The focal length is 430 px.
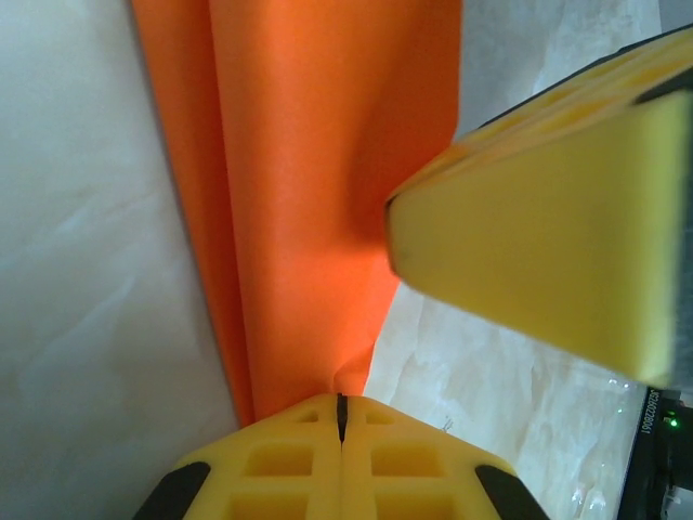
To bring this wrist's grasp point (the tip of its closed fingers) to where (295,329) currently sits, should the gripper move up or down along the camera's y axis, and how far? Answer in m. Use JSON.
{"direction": "up", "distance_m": 0.021}

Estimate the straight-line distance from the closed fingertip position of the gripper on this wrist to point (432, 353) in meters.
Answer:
0.045

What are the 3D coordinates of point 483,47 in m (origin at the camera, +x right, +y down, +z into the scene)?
(0.051, -0.077, 0.149)

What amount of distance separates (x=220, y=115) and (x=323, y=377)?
55 mm

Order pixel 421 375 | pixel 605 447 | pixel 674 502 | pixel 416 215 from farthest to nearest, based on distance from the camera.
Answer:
pixel 674 502
pixel 605 447
pixel 421 375
pixel 416 215

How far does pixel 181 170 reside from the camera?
7.2cm

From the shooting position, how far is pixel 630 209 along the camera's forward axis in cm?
4.8

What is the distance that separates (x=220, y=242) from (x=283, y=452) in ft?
0.124

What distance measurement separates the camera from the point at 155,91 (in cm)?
7.0

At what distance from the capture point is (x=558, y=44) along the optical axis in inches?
7.90

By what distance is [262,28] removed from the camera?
0.223 feet

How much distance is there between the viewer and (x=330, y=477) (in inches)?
2.38

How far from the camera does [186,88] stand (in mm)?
70

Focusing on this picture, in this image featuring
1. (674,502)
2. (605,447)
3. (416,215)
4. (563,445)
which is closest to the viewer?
(416,215)

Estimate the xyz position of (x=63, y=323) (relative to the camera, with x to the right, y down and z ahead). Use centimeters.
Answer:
(-4.1, 0.9, 6.2)

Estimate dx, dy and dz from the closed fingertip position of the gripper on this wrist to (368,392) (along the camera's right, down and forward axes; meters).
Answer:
(0.007, -0.001, 0.015)

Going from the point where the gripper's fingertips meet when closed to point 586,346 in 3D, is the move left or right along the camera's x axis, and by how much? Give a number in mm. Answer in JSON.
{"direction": "right", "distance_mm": 31}

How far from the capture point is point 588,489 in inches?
9.44

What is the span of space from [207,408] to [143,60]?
6.2cm

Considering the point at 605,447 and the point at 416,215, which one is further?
the point at 605,447

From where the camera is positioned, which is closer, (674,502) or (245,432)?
(245,432)

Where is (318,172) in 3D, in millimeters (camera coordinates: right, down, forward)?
(-4, -17, 79)

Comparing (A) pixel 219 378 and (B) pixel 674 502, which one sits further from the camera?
(B) pixel 674 502

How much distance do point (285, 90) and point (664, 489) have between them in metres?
0.404

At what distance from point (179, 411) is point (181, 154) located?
0.146 ft

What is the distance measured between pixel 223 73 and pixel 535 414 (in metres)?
0.184

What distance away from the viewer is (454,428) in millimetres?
138
